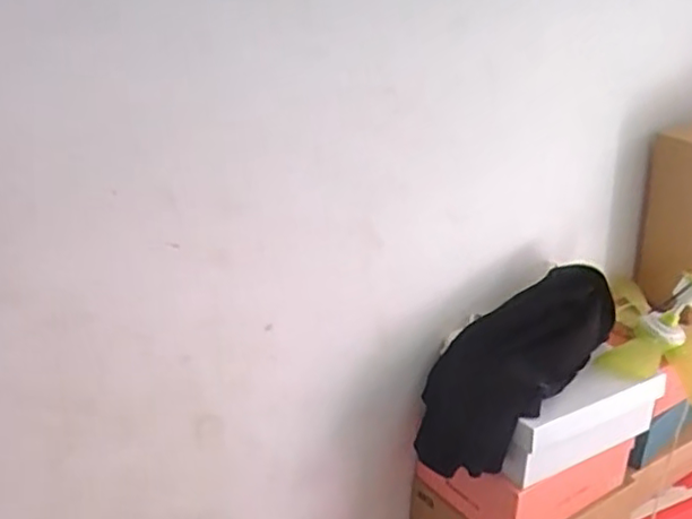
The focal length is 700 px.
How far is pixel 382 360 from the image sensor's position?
114.8 cm

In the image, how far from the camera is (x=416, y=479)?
4.253ft

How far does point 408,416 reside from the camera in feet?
4.072

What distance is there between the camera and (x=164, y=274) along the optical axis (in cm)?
80.0

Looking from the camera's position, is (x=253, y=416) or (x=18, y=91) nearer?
(x=18, y=91)

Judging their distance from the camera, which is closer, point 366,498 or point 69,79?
point 69,79

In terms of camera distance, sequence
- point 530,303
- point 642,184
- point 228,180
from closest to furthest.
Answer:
point 228,180, point 530,303, point 642,184

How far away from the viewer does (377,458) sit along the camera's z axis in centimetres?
123.6

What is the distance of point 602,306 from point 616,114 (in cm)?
39.2

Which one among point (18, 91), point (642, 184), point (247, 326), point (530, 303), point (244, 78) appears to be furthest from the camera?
point (642, 184)

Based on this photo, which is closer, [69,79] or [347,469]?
[69,79]

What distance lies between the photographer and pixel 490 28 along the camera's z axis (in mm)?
1029

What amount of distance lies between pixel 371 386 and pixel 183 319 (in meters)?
0.414

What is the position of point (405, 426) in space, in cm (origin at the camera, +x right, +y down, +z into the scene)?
(10.6, 30.0, 124.9)

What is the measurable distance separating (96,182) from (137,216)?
0.058 metres

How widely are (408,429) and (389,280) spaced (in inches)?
11.95

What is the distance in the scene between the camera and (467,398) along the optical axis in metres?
1.118

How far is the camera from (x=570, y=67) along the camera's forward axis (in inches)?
47.90

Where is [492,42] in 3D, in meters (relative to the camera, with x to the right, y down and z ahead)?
(0.224, -0.332, 1.065)

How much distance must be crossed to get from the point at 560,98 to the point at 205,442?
86.6cm

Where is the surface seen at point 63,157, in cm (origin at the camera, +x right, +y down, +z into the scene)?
(-30.3, -10.9, 74.3)

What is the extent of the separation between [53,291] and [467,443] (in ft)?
2.125

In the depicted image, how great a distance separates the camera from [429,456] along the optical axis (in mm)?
1107
